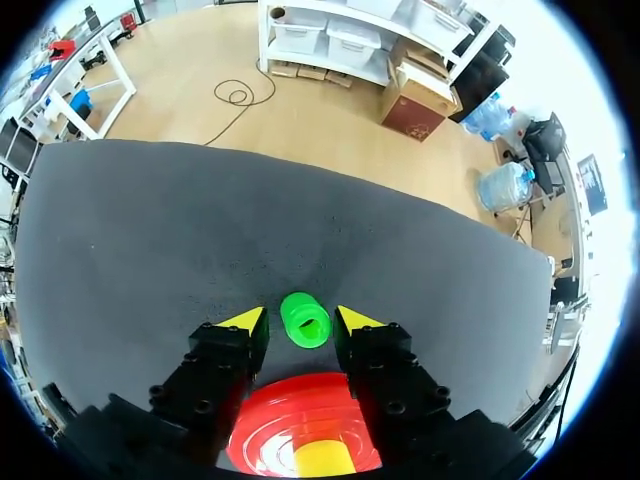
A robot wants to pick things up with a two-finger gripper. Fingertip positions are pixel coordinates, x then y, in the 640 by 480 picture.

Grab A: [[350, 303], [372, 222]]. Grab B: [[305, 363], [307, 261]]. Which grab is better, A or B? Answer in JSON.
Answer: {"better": "B", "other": "misses"}

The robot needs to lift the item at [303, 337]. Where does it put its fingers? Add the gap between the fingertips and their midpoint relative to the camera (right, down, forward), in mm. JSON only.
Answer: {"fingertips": [[267, 315], [336, 312]], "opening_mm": 45, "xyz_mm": [-3, 53, 131]}

